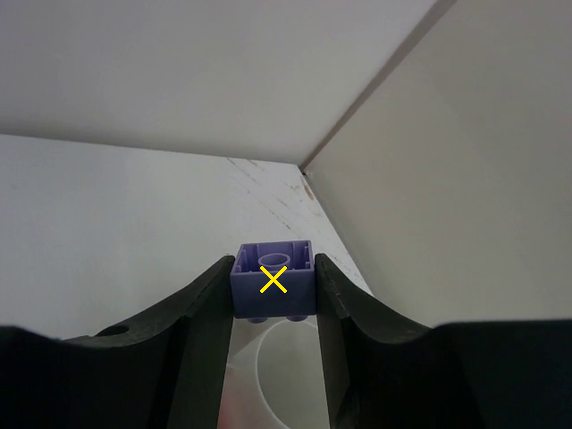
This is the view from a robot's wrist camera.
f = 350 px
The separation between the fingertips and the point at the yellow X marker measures 2.1 centimetres.
